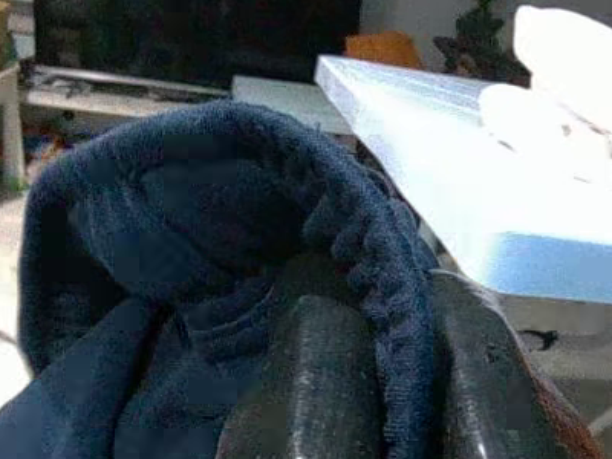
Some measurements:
Can you tell me which is farther away, the spot at [283, 222] or the navy garment near [159, 395]?
navy garment near [159, 395]
Estimate, in the real 3D scene, the distance from the spot at [283, 222] to the navy garment near [159, 395]. Report lengths in millimetres. Roughly is fine. Leave out the unit.
52
Depth of the spot at [499, 378] from the viewer? Report lengths in millimetres. Roughly is fine. Leave out the unit.
61
How much distance separates the camera from the spot at [236, 138]? Report lengths in millimetres. Roughly is fine. Leave out the unit.
94
